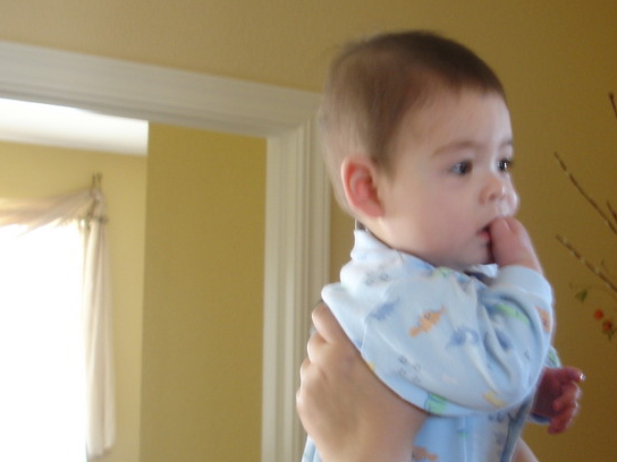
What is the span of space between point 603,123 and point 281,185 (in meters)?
1.24

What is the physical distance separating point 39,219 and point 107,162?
677mm

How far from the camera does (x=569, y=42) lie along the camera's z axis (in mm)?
3240

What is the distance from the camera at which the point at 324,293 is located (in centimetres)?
106

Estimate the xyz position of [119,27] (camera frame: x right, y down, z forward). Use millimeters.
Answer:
(-425, -461, 2416)

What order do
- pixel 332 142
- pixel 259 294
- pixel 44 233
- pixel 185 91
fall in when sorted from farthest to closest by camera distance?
pixel 44 233 → pixel 259 294 → pixel 185 91 → pixel 332 142

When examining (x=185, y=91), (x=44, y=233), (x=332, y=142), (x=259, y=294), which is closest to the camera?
(x=332, y=142)

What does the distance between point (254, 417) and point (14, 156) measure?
474 centimetres

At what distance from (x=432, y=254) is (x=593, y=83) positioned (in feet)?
7.75

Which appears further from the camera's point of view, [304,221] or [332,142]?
[304,221]

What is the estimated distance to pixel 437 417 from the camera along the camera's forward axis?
1013 millimetres

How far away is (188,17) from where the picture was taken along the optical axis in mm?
2513

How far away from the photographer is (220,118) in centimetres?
253

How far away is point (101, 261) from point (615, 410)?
4811 millimetres

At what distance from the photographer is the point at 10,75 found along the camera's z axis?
2.25 meters

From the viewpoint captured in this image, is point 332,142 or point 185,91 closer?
point 332,142

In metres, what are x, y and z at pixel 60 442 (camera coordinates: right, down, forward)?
(-1.67, 1.44, 7.16)

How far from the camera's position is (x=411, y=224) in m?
1.12

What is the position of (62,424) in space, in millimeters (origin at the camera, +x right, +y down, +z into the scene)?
(-1661, 1319, 7191)

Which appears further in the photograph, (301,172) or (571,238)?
(571,238)

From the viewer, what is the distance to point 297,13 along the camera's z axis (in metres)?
2.68

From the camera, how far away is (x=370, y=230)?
1.22 meters

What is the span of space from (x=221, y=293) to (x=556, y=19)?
136 cm
